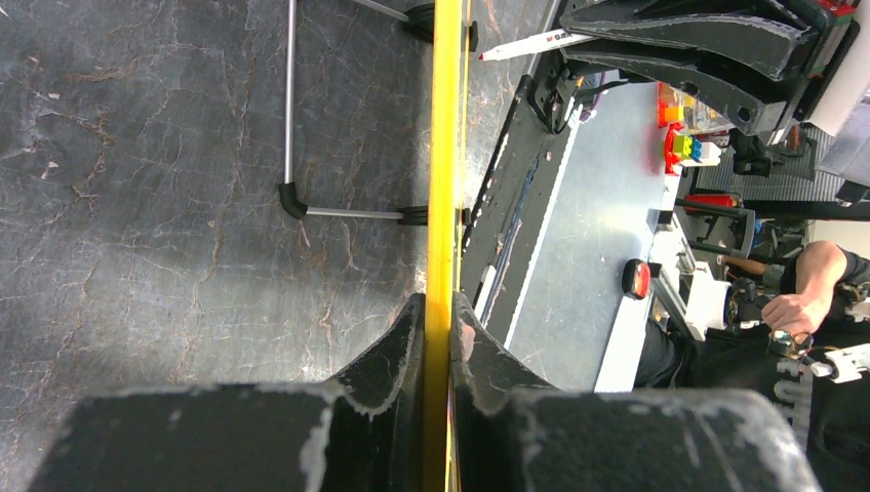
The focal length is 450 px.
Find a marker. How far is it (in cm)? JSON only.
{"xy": [551, 40], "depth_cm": 26.3}
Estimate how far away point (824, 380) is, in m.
0.84
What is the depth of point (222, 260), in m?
0.26
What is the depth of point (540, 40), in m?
0.26
